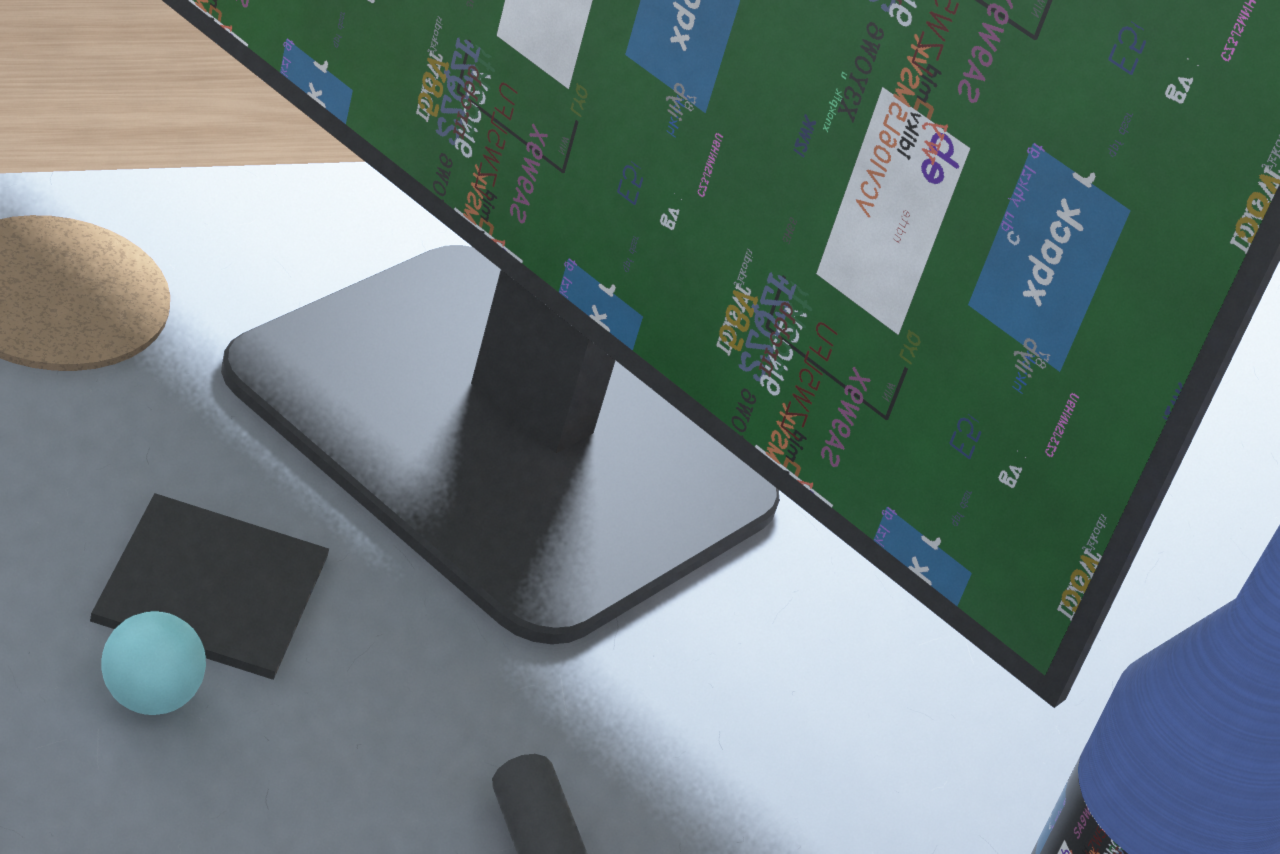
1. What's the z-distance of the monitor located at (783, 278) from the camera? (in centimeters) Tell me briefly.
110.0 cm.
2. What's the z-distance of the ball located at (153, 663) from the camera? (in centimeters) Tell me briefly.
106.3 cm.
3. What's the z-distance of the spot at (152, 335) from the camera? (in centimeters) Tell me briefly.
125.1 cm.
4. What's the z-distance of the tile located at (215, 582) from the camera? (in centimeters) Tell me briefly.
114.4 cm.
5. What's the z-distance of the spot at (647, 271) from the camera? (in centimeters) Tell me briefly.
115.0 cm.
6. What's the z-distance of the spot at (262, 72) from the camera? (in centimeters) Tell me briefly.
127.3 cm.
